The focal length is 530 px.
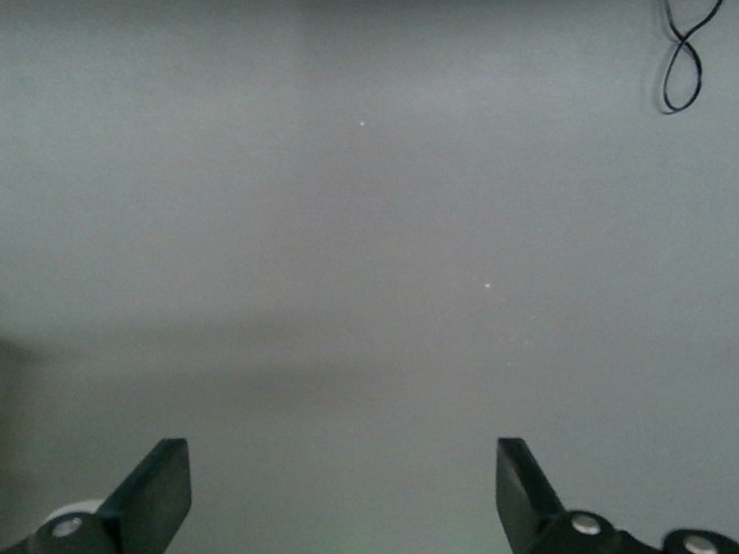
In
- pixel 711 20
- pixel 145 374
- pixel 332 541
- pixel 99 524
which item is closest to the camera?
pixel 99 524

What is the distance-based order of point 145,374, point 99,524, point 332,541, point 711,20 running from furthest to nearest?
point 332,541, point 145,374, point 711,20, point 99,524

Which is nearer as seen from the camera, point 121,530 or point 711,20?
point 121,530

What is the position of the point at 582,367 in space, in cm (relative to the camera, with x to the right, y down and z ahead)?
(26.0, 11.1, 64.1)

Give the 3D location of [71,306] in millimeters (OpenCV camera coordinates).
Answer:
(-365, 37, 636)

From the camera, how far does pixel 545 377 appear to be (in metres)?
0.645

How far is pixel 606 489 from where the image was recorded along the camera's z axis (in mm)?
677

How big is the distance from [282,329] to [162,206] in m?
0.202

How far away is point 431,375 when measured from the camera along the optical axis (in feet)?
2.123

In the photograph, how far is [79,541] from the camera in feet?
0.339

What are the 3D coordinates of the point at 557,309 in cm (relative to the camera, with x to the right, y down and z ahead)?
(22.4, 3.9, 62.5)

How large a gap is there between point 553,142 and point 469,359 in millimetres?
270

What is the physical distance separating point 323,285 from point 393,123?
0.662 ft

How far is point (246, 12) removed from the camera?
1.829ft

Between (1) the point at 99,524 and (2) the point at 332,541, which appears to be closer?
(1) the point at 99,524

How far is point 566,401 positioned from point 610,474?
121 mm

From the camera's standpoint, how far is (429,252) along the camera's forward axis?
612 mm

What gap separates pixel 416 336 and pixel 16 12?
575 mm

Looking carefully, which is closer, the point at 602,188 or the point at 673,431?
the point at 602,188

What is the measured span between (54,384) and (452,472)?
0.519 m

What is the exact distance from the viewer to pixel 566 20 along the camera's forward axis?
1.815 ft

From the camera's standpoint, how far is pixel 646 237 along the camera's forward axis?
0.604 m

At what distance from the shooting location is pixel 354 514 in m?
0.692
